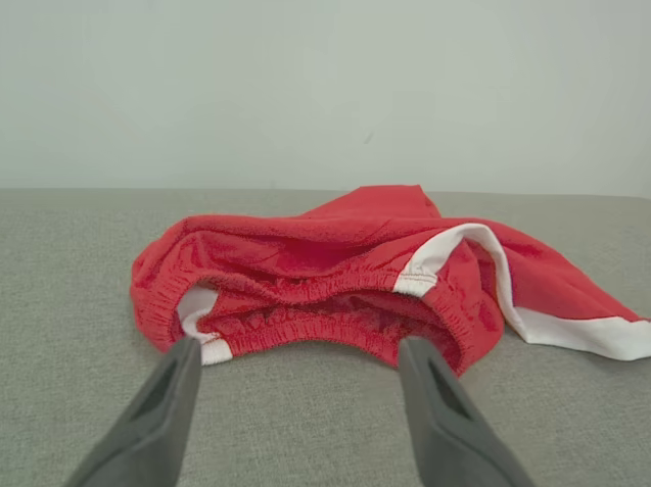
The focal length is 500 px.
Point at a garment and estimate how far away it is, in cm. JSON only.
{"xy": [364, 273], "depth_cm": 28.1}
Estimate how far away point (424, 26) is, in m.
0.568
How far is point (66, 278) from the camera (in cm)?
30.6
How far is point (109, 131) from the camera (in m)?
0.545
